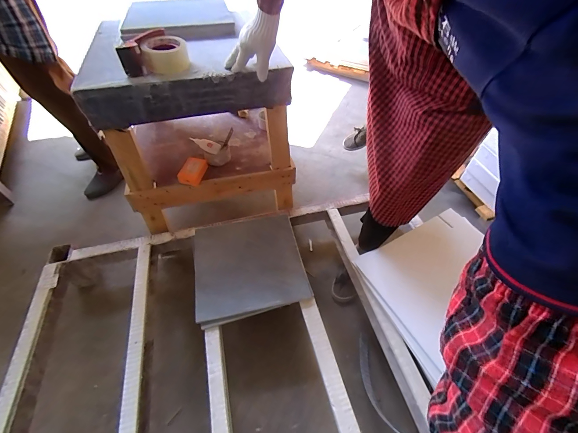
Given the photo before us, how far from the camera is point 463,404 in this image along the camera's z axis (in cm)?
19.4

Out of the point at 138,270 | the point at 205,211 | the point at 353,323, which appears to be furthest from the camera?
the point at 205,211

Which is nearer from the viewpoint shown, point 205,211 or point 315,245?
point 315,245

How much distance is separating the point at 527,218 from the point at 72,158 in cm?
191.7

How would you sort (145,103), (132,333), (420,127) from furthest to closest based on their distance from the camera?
(132,333)
(145,103)
(420,127)

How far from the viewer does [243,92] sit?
67.2cm

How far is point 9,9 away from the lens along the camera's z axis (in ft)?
2.498

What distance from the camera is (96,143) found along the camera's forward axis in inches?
45.48

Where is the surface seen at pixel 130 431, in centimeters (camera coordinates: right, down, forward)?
(-33.0, 45.0, 57.0)

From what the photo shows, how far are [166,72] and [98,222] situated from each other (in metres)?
0.770

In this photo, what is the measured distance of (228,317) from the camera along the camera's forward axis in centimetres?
70.9

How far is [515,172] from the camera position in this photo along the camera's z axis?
6.06 inches

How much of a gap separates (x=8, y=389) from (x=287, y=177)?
868 mm

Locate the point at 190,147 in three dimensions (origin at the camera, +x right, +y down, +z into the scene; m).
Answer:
(-0.337, -0.236, 0.940)

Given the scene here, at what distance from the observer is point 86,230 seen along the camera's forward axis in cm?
108.4

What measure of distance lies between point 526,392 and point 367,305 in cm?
69.3

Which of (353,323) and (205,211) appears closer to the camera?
(353,323)

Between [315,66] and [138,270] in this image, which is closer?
[138,270]

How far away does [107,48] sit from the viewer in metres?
0.722

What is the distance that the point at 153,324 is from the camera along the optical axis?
2.731 ft

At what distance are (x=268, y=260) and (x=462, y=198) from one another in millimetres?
951

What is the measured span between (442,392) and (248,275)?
0.610 m

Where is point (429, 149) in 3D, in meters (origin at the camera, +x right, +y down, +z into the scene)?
(0.267, -0.127, 0.520)
